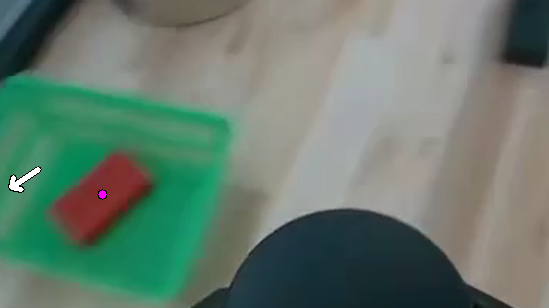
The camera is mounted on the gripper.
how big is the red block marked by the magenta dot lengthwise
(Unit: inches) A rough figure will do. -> 2 inches
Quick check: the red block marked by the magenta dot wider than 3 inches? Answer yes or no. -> no
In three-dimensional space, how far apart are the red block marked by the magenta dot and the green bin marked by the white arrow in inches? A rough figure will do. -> 2 inches
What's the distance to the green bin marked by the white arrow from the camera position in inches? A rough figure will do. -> 12 inches
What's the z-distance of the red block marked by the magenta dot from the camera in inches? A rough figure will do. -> 12 inches
